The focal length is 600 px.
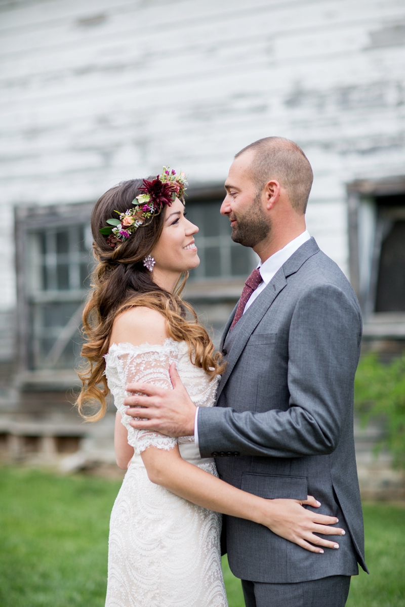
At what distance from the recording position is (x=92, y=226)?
266cm

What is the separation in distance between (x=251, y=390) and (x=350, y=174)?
466cm

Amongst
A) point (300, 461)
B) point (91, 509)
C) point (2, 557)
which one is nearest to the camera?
point (300, 461)

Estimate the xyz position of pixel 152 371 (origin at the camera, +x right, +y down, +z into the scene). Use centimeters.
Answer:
(-19, 25, 220)

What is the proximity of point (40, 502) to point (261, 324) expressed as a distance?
4977 mm

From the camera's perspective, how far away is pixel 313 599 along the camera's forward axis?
206 cm

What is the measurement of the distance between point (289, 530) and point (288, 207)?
1231 millimetres

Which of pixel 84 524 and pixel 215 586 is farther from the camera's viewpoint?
pixel 84 524

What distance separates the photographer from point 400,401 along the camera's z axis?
5480 millimetres

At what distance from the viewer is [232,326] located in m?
2.64

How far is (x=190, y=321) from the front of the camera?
252 cm

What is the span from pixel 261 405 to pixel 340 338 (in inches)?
15.5

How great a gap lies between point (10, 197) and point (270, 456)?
21.9 feet

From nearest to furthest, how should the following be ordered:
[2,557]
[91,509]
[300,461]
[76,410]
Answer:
[300,461] < [2,557] < [91,509] < [76,410]

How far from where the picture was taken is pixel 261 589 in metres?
2.13

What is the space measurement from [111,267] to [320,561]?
1.44 m

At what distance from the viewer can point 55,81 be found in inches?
297

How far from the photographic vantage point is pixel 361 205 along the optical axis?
639cm

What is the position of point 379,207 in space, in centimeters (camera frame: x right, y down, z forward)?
(192, -104, 647)

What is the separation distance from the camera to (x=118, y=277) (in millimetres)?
2510

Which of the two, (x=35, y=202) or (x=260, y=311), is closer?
(x=260, y=311)

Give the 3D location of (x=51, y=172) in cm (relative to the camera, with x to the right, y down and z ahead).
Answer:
(-192, -167, 761)

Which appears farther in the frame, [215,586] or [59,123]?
[59,123]
